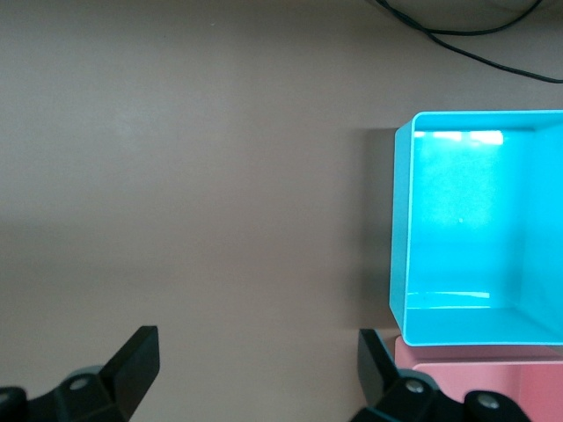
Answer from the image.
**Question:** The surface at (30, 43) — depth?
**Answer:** 0.513 m.

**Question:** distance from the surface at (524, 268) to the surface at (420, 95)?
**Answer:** 0.331 m.

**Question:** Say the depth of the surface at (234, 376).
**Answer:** 0.590 m.

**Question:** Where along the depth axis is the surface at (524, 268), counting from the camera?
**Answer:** 0.553 m.

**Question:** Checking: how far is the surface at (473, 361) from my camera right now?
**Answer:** 0.479 m.

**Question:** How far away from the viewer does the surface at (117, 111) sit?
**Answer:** 0.526 m.

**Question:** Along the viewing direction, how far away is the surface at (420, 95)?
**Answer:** 0.519 m.

